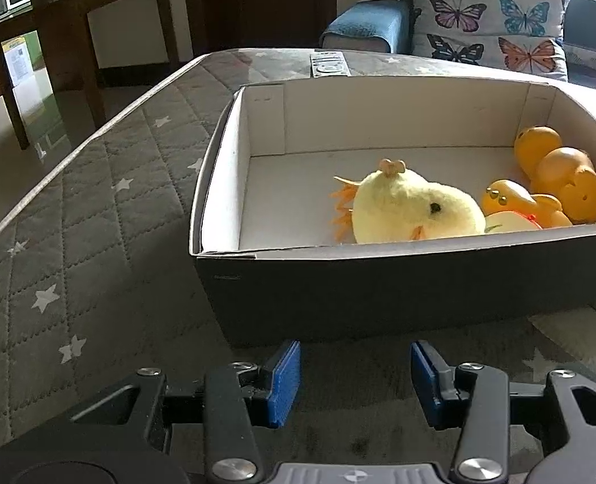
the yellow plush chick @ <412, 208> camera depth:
21 centimeters
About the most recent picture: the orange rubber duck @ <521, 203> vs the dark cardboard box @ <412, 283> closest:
The dark cardboard box
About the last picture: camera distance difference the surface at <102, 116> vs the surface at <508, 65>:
55 centimeters
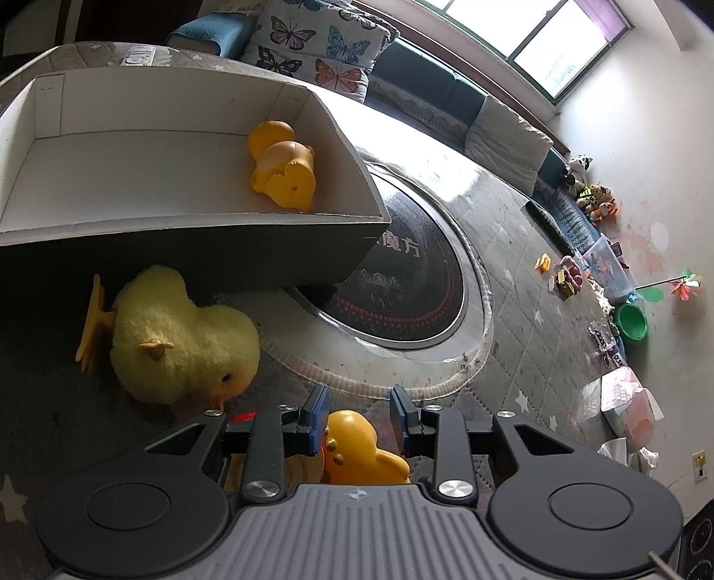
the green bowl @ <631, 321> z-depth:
151 centimeters
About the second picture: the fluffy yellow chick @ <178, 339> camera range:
13 centimeters
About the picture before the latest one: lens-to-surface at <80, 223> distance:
33 centimeters
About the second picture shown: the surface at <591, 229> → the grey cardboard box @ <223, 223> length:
237 centimeters
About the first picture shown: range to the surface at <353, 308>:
20 centimeters
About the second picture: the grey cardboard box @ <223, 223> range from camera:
14 centimeters
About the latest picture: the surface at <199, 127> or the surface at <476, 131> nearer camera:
The surface at <199, 127>
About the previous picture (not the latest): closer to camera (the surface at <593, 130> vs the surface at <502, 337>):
The surface at <502, 337>
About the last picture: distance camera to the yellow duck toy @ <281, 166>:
22 centimeters
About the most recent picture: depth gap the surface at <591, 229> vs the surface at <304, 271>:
157 centimeters
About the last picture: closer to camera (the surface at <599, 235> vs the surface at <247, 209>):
The surface at <247, 209>
